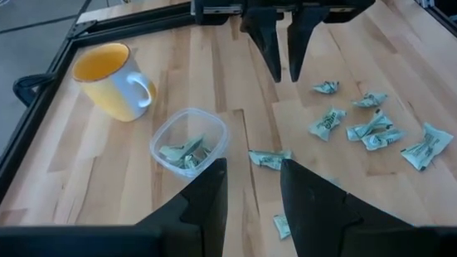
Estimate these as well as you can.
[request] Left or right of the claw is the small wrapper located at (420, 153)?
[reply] right
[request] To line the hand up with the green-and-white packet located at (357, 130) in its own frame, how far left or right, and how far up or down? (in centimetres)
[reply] right: 15.2 cm and down: 7.0 cm
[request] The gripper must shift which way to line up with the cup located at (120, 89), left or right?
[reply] left
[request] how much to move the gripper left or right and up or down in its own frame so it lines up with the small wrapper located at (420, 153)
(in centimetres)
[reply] right: 21.1 cm and down: 8.4 cm
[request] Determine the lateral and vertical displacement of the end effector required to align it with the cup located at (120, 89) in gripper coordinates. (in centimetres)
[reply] left: 16.4 cm and down: 2.7 cm
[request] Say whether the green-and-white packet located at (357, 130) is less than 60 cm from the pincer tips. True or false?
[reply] true
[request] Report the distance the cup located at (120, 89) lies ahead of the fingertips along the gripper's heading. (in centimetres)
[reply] 26.9 cm
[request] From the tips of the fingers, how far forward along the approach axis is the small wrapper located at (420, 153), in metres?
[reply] 0.184 m
